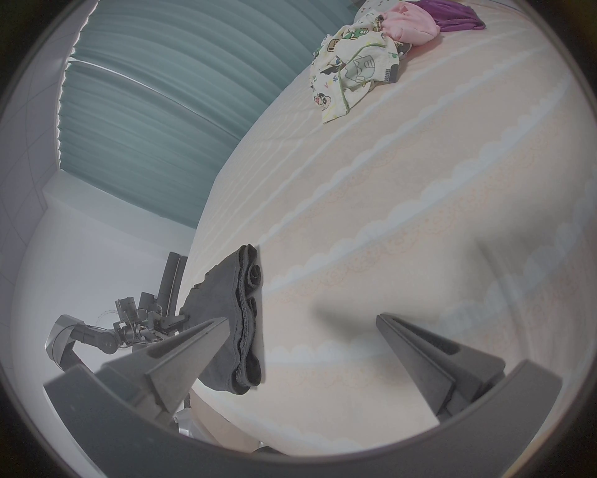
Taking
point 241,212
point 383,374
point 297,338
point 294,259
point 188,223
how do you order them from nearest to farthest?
point 383,374 → point 297,338 → point 294,259 → point 241,212 → point 188,223

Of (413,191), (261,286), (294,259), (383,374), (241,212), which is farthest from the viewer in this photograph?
(241,212)

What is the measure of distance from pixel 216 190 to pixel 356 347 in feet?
3.27

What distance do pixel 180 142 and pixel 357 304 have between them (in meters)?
1.98

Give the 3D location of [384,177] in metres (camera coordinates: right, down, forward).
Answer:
(0.074, -0.053, 0.123)

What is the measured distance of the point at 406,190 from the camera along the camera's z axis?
4.12 inches

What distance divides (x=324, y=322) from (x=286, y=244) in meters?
0.10

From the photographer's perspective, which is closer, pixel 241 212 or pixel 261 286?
pixel 261 286

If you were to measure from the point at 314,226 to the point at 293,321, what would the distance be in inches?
3.72

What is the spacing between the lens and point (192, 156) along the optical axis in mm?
1417

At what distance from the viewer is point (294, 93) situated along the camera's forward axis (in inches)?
19.86

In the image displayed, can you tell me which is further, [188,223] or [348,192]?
[188,223]

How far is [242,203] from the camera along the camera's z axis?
372mm

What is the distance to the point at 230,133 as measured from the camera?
1312 millimetres

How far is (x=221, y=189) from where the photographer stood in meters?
0.72

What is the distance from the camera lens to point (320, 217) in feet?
0.53

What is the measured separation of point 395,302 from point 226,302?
222mm

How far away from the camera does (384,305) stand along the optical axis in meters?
0.09

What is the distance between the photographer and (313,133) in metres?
0.24

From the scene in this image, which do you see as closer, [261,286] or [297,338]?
[297,338]

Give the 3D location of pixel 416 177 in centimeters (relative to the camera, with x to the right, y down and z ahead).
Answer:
(9.0, -4.7, 10.1)

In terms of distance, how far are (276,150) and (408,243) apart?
0.35m

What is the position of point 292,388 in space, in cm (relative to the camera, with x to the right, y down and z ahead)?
(-0.5, 12.7, 10.8)
